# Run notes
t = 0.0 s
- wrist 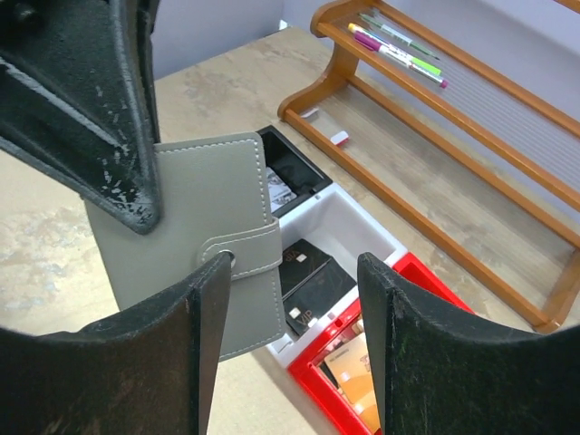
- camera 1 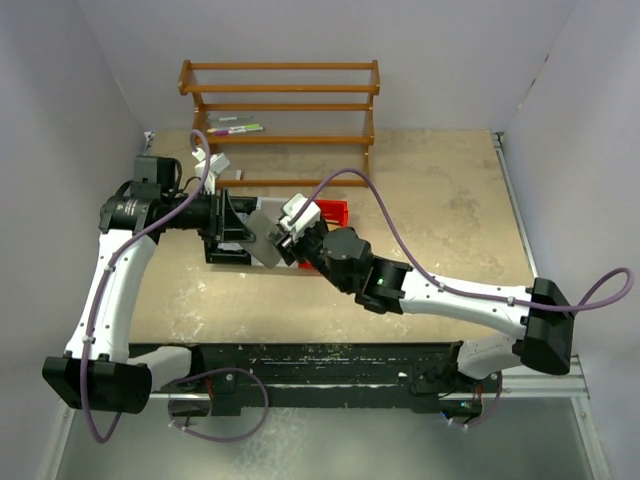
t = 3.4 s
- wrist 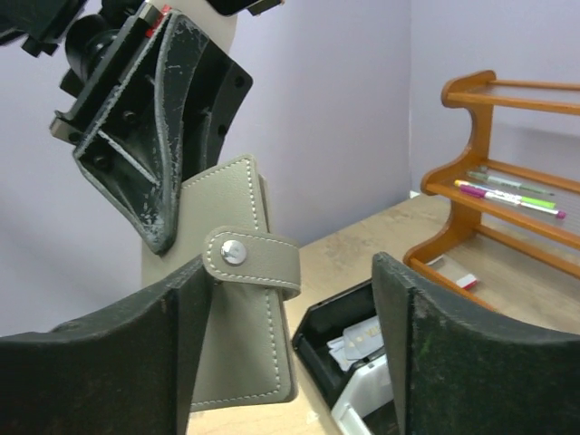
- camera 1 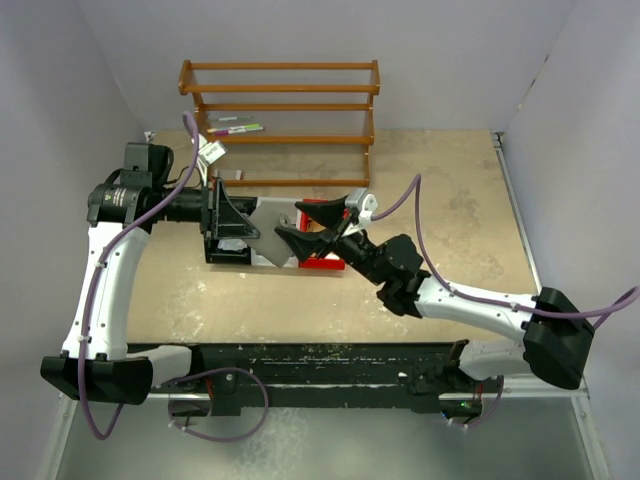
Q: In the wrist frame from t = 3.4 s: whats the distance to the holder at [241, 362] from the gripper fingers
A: approximately 4.5 centimetres
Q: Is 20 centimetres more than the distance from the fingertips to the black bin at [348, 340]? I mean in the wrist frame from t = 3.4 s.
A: no
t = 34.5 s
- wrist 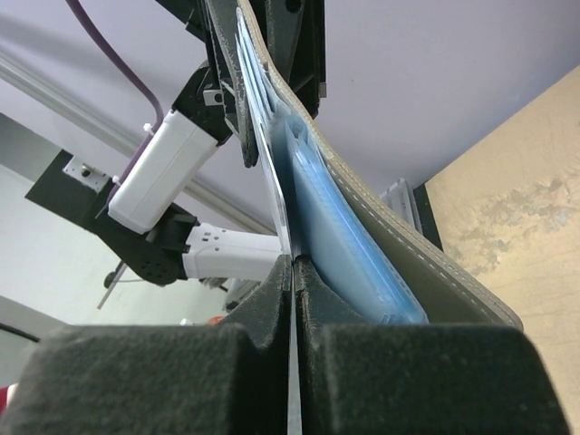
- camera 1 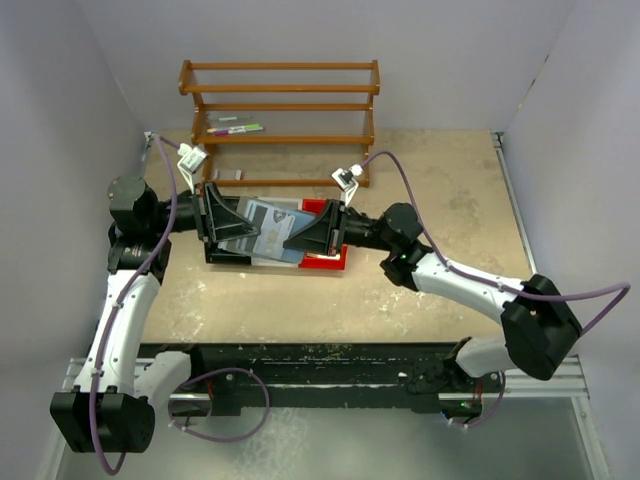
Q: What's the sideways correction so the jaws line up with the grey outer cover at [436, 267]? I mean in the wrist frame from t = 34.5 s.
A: right 4.2 centimetres
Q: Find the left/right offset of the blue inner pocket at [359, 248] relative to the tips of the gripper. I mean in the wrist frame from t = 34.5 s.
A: right 1.9 centimetres
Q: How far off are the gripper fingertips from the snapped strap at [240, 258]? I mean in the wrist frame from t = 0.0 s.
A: approximately 2.5 centimetres
